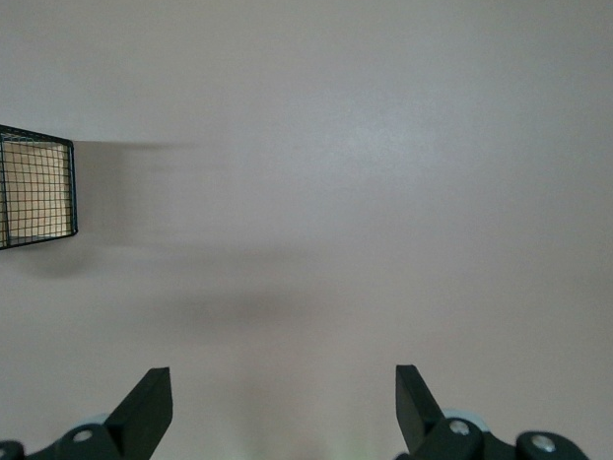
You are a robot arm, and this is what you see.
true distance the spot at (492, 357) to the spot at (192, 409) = 0.539 m.
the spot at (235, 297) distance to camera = 0.656 m.
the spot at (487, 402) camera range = 0.665 m.
